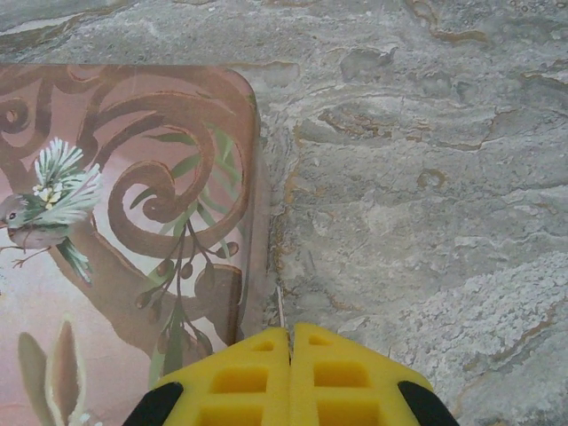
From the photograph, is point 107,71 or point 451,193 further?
point 451,193

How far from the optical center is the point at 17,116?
4.20 inches

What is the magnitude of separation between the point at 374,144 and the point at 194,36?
12.9cm

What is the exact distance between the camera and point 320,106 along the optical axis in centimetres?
19.7

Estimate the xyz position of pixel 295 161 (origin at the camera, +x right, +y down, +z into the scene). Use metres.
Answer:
(0.006, -0.029, 0.190)

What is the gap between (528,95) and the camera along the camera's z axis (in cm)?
19.2

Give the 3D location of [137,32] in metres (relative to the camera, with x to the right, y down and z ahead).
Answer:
(-0.093, -0.114, 0.216)

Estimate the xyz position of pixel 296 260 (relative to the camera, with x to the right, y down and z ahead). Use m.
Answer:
(0.006, 0.024, 0.178)

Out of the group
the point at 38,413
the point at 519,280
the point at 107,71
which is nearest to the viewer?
the point at 38,413

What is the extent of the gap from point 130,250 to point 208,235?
0.022 meters

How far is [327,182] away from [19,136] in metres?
0.133

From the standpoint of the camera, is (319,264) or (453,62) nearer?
(319,264)

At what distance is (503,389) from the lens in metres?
0.159

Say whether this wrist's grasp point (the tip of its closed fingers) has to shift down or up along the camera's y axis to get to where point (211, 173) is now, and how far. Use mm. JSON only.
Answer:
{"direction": "up", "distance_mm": 47}

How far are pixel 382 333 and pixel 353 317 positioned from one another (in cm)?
1.6

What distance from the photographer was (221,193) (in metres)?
0.100

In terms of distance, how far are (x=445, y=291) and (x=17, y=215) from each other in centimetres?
17.6

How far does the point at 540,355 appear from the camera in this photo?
6.34 inches

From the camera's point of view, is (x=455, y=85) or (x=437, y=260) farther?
(x=455, y=85)

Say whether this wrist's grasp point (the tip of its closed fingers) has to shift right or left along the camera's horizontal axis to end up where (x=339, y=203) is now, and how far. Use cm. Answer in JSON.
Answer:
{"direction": "right", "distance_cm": 2.8}

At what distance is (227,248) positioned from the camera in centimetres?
9.6

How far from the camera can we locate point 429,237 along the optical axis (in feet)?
0.580

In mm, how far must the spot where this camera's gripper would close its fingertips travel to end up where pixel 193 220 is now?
43

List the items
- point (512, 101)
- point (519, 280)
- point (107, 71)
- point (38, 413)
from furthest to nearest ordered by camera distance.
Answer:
point (512, 101) > point (519, 280) > point (107, 71) > point (38, 413)

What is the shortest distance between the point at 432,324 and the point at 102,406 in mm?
142

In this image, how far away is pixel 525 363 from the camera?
0.527 ft

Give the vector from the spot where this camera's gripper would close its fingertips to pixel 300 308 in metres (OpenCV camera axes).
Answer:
(0.007, 0.012, 0.079)
